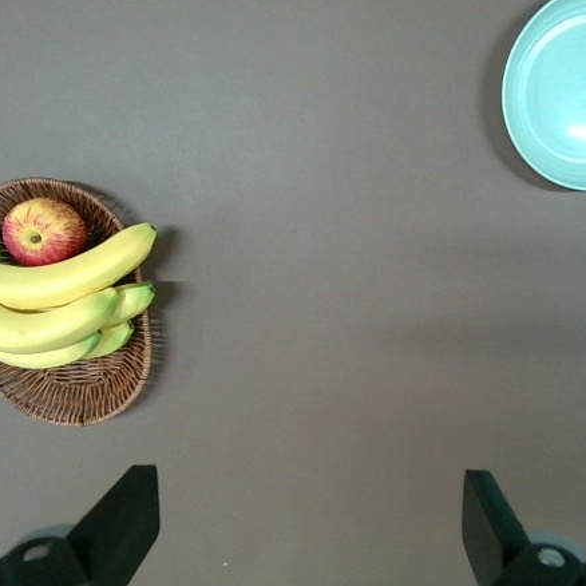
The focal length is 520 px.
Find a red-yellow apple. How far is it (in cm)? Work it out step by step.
Position in the image: (43, 230)
Edges: (44, 198), (44, 264)
Size in pixels = 264 - 198 = 66 px
True size: about 6.5 cm
Depth = focal length * true size / size in pixels = 520 * 6.5 / 66 = 51.2 cm
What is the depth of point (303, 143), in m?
0.552
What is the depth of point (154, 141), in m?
0.554
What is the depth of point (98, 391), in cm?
60.3
